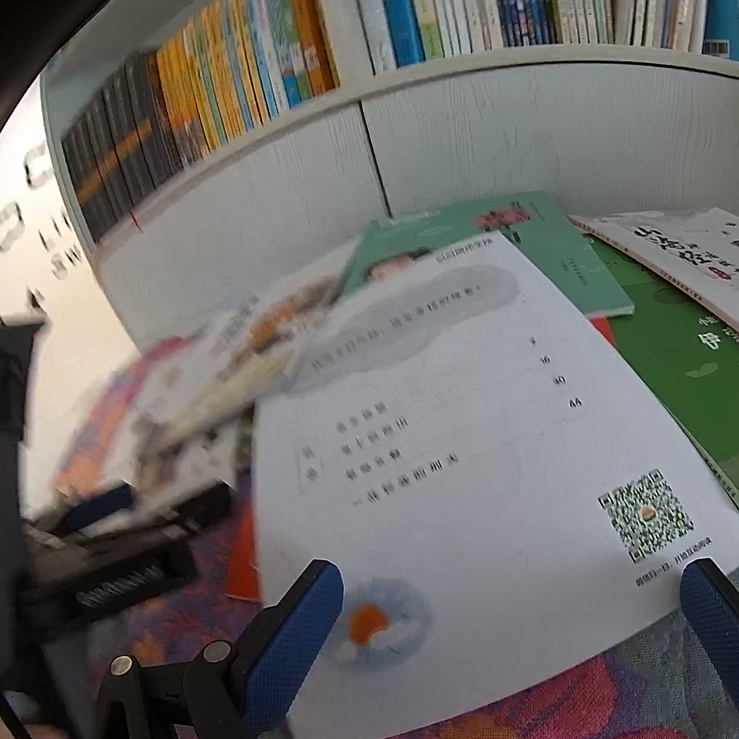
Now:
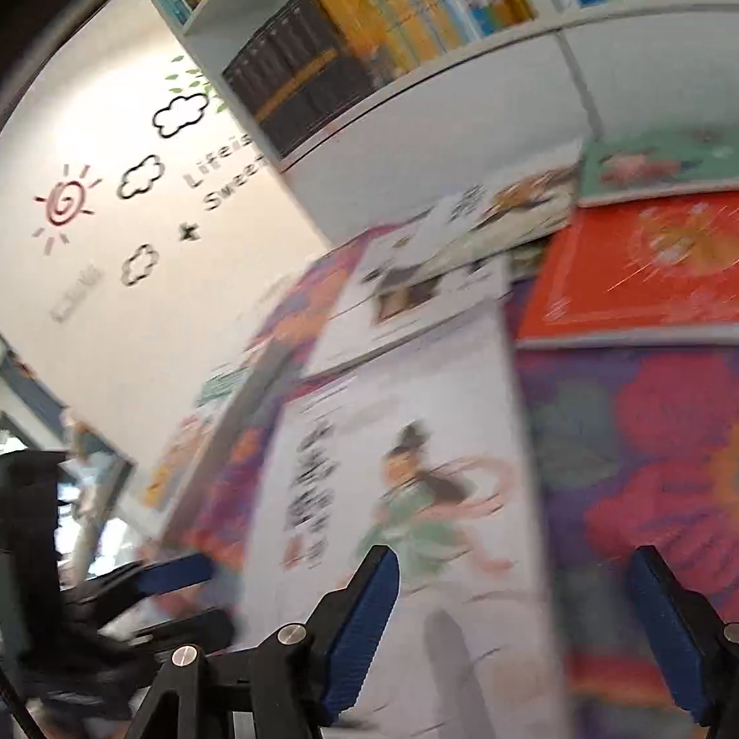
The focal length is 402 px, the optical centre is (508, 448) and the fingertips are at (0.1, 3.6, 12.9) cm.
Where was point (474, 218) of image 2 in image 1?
[226, 357]
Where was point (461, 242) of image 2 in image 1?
[205, 399]
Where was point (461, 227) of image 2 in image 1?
[215, 367]
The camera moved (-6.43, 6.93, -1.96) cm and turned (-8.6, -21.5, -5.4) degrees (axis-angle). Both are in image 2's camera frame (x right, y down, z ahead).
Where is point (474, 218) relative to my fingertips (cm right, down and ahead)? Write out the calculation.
Same point in image 1: (226, 357)
Lens distortion: too large to triangulate
Depth ≈ 27.7 cm
Right of the camera ≈ -2.7 cm
Down from the camera ≈ -18.1 cm
Offset = (right, down, depth) - fingertips = (-2.7, -18.1, 27.7) - (0.1, 3.6, 12.9) = (-2.8, -21.7, 14.8) cm
Would closing now pinch that exact spot? no
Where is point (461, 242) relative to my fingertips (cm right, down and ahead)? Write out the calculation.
Same point in image 1: (205, 399)
Lens distortion: too large to triangulate
Depth ≈ 25.7 cm
Right of the camera ≈ -3.3 cm
Down from the camera ≈ -14.7 cm
Offset = (right, down, depth) - fingertips = (-3.3, -14.7, 25.7) - (0.1, 3.6, 12.9) = (-3.4, -18.3, 12.8) cm
Would closing now pinch that exact spot? no
